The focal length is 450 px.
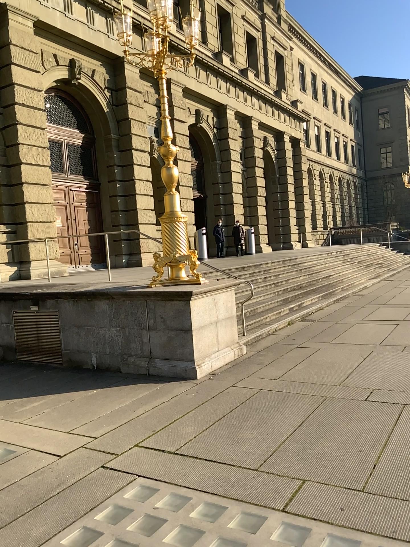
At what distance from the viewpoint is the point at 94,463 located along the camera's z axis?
138 inches

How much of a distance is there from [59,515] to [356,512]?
1.81 m

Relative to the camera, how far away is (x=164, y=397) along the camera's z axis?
4.95 m

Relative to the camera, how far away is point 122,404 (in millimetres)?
4855

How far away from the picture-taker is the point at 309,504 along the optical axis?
2.75 metres

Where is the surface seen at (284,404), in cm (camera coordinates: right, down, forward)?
(78, 133, 443)

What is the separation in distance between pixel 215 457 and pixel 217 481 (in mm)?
345

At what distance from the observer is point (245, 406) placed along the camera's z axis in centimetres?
447

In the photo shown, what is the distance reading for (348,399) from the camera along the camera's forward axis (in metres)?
4.38

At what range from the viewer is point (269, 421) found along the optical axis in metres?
4.05

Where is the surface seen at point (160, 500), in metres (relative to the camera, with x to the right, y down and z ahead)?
(-0.28, 1.51, 2.94)

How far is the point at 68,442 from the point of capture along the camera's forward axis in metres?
3.92

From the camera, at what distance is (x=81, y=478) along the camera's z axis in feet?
10.8

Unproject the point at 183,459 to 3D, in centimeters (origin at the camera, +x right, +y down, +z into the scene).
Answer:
(-16, 146, 346)
